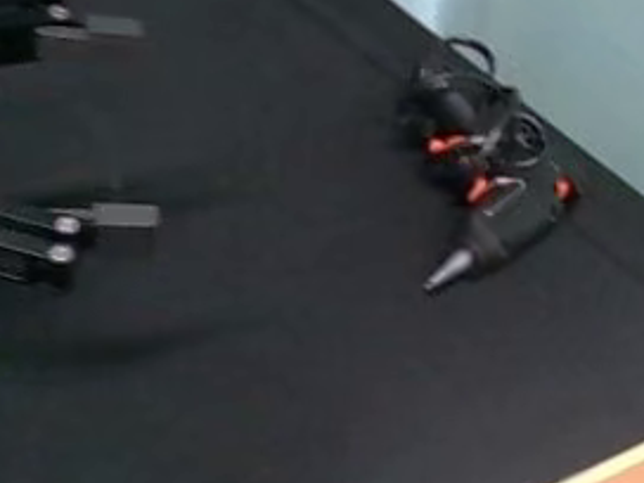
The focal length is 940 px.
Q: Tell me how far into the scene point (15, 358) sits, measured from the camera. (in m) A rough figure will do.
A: About 0.36 m.
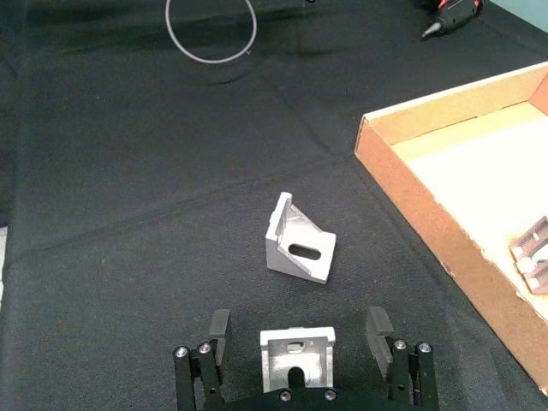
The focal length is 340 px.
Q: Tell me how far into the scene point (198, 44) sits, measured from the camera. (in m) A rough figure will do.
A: About 0.38 m.
